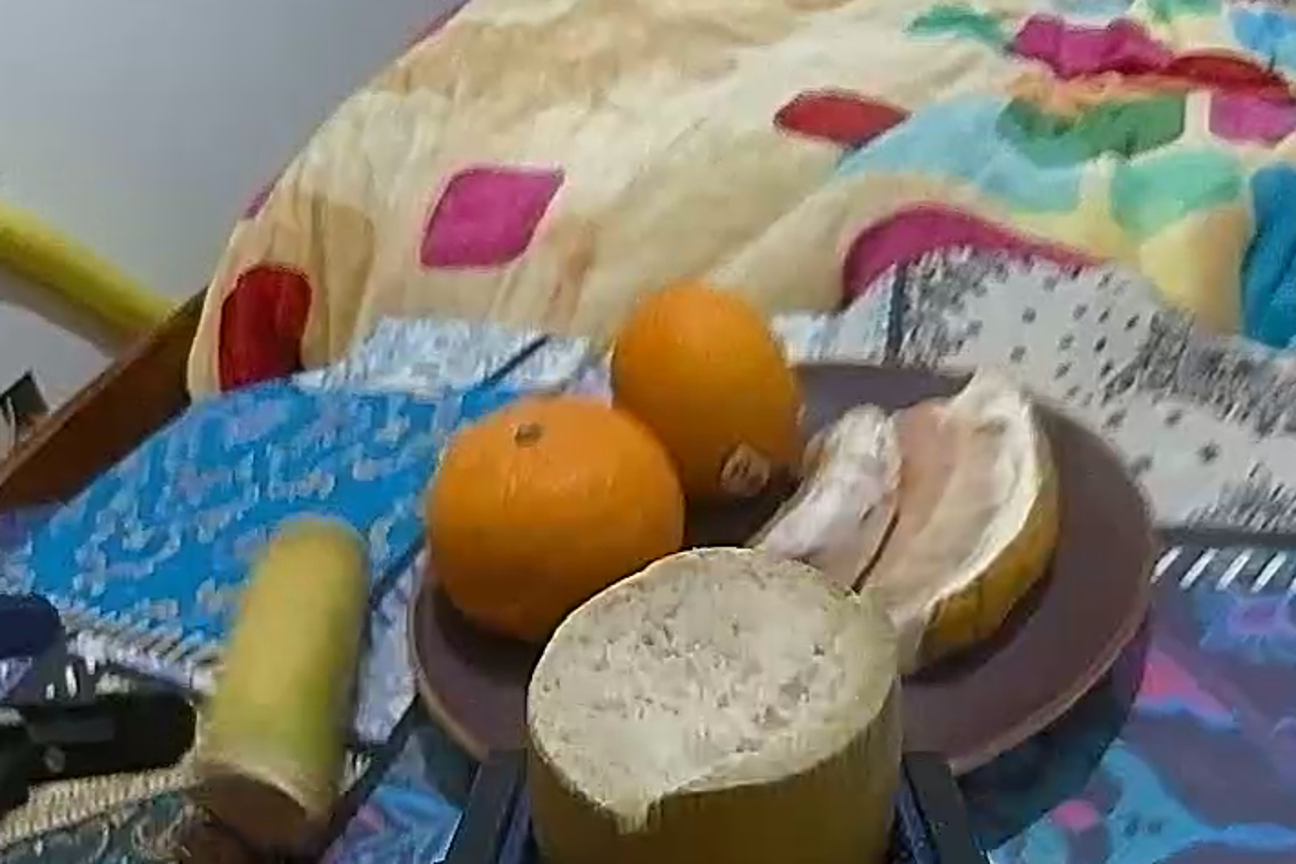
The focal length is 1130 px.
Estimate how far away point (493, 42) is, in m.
0.811
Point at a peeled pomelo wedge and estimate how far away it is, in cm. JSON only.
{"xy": [974, 533], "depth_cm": 26.9}
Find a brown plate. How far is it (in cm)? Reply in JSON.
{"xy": [1005, 689], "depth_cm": 24.6}
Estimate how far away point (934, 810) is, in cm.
10.2
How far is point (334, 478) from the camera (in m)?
0.405
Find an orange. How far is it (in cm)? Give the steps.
Location: (558, 500)
Opposite edges: (436, 578), (654, 434)
Span in the image = √((654 - 436)² + (578 - 434)²) = 261 px
Physical span ≈ 6.6 cm
Distance from the camera = focal length · physical span / span in the image = 1130 · 6.6 / 261 = 28.6 cm
